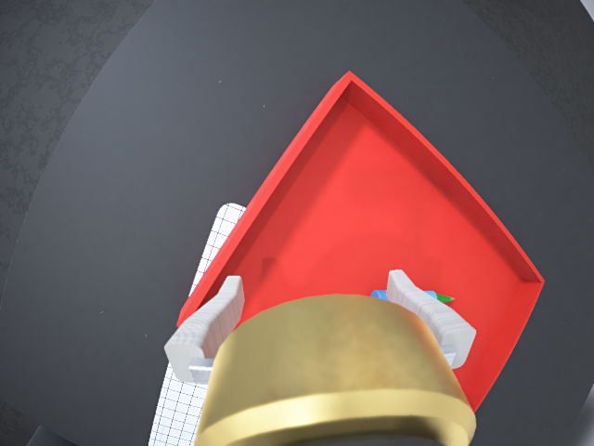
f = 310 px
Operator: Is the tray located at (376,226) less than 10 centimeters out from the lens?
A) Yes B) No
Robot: B
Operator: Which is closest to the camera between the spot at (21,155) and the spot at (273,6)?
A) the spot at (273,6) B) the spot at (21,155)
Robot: A
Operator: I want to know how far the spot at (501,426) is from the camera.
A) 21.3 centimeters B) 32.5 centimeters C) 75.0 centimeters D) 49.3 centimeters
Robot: B
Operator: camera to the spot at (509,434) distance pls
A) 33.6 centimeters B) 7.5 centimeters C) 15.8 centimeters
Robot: A
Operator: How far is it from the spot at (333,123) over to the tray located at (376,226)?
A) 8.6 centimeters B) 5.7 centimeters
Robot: A
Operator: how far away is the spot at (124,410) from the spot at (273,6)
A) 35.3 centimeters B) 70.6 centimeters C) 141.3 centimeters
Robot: A
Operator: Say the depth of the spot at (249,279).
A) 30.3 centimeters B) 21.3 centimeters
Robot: B
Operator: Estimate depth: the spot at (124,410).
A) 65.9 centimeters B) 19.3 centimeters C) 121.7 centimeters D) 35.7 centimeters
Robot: B
